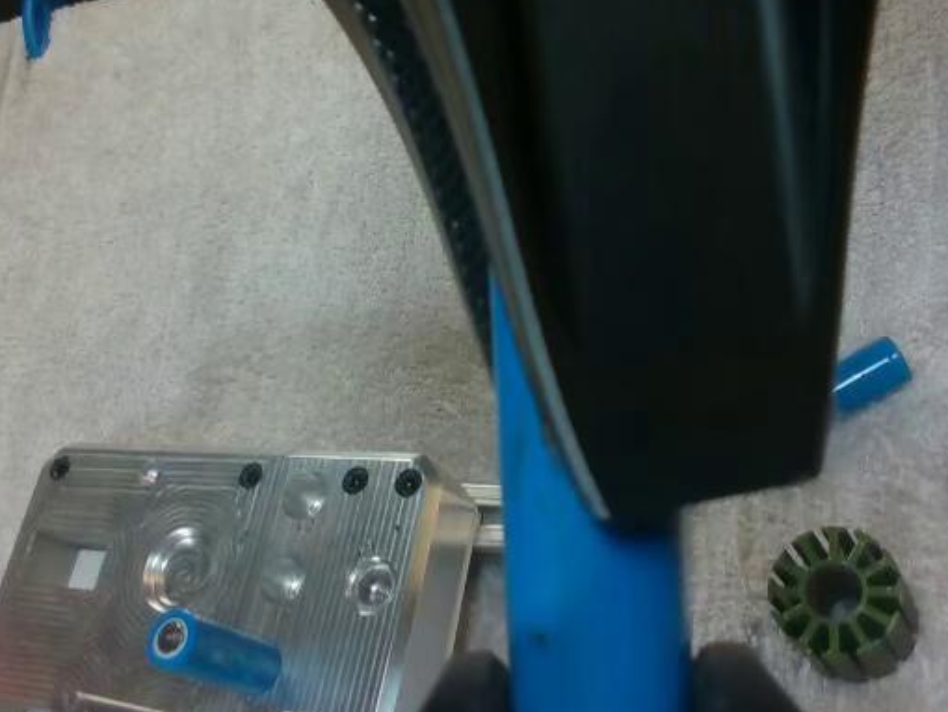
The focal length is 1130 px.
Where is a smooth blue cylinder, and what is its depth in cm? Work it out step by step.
Pixel: (209, 653)
Edge pixels: (203, 682), (225, 626)
Size in pixels = √((225 - 203)² + (682 - 626)²) = 60 px
Actual size ≈ 1.8 cm
Distance from the camera = focal length · actual size / size in pixels = 1130 · 1.8 / 60 = 33.9 cm
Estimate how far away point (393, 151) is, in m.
0.55
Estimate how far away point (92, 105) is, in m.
0.66
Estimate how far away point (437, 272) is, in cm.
50.7
